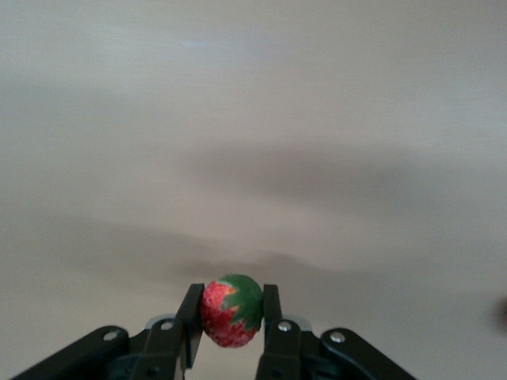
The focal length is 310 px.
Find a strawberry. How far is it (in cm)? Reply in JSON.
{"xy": [230, 310], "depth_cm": 13.4}
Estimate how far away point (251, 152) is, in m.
0.177
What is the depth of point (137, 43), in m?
0.164
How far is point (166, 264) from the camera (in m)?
0.197
